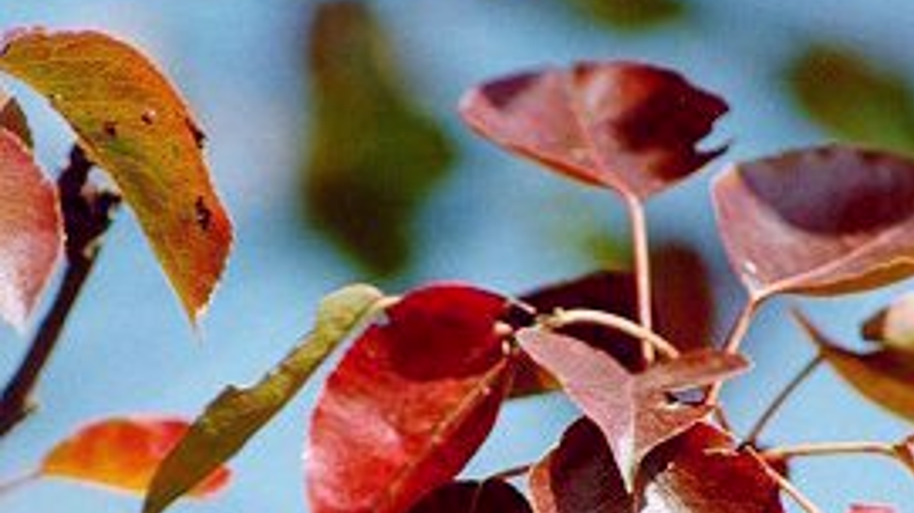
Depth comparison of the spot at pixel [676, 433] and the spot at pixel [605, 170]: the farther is the spot at pixel [605, 170].
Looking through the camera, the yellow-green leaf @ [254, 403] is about 57.9 cm away.
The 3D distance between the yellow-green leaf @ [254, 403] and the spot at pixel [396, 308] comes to 3.6 cm.
